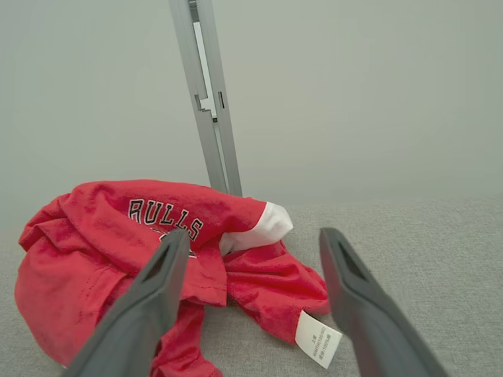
[request] With respect to the white label, does the garment at column 91, row 239 appear down or up in the frame?
(A) down
(B) up
[reply] (B) up
[request] Does the white label span more than 0.6 inches in width?
(A) Yes
(B) No
[reply] (A) Yes
[request] Which horizontal direction does the white label take toward the garment at column 91, row 239 in this image, right or left?
(A) left
(B) right
[reply] (A) left
